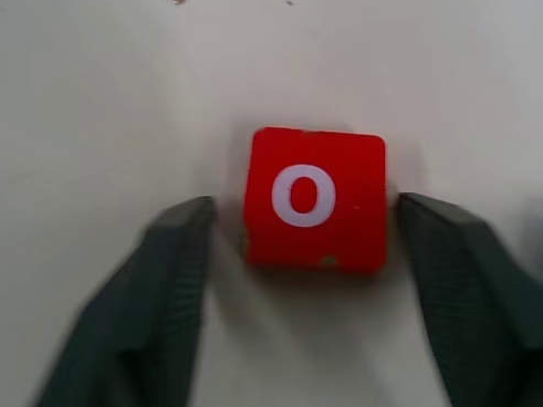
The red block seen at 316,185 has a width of 3.1 centimetres.
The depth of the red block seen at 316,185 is 10.0 centimetres.
